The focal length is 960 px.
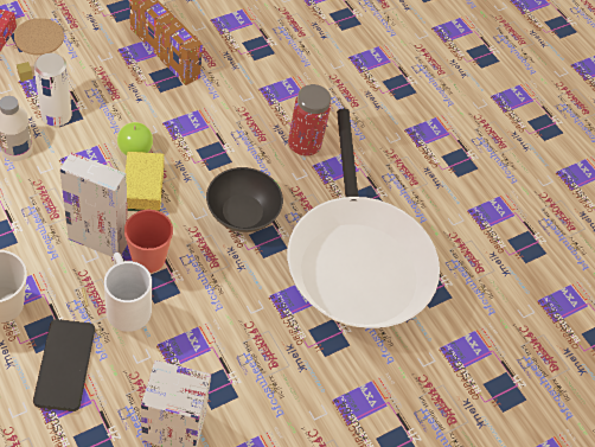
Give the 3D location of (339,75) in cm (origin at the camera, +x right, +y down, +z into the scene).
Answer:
(7.8, -27.5, 178.9)

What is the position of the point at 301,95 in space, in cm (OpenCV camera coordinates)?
(0.7, -21.0, 157.8)

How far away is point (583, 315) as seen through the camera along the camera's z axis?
5.128 ft

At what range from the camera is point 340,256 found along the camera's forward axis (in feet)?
5.12

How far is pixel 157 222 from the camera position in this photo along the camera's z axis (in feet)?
4.87

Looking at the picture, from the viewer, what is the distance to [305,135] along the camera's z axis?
1.62 metres

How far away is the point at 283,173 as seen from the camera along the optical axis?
1645 millimetres

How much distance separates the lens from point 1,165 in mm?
1580

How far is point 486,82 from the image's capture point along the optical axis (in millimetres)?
1824

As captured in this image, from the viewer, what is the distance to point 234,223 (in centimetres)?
157.0
